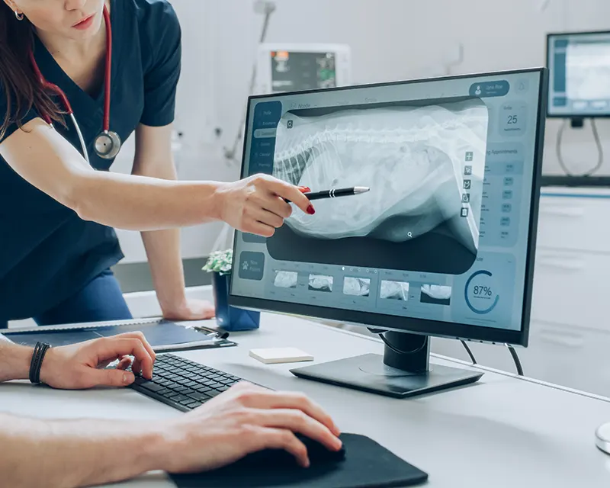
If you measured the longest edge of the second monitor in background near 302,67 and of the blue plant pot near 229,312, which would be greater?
the second monitor in background
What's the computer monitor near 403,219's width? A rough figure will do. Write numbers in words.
fifty-three centimetres
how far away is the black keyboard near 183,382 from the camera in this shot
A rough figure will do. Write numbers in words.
one hundred sixty-eight centimetres
